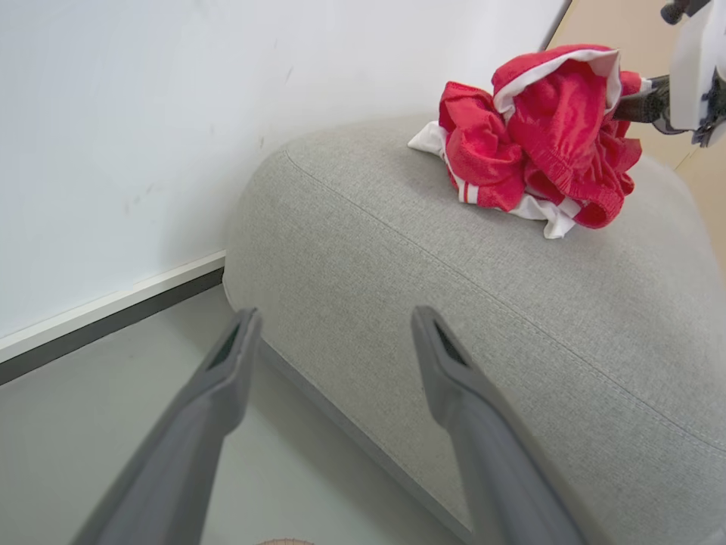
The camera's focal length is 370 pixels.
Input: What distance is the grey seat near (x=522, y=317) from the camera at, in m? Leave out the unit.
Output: 0.313
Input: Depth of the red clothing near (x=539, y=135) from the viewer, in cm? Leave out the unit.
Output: 33.1
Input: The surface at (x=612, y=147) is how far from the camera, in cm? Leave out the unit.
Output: 34.0
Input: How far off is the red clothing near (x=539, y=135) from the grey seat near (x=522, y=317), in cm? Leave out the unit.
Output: 15.5
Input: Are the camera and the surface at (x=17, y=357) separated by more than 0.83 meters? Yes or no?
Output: no
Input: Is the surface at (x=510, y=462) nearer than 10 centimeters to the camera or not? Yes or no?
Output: yes
